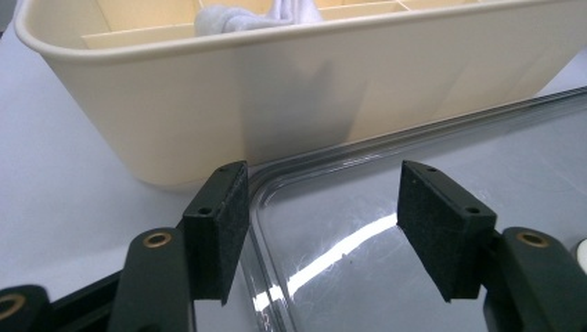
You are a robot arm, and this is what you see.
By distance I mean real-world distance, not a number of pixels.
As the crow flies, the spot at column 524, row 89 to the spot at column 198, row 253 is 22.5 centimetres.
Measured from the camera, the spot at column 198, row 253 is 6.8 centimetres away.
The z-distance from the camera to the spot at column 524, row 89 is 19.5 centimetres.
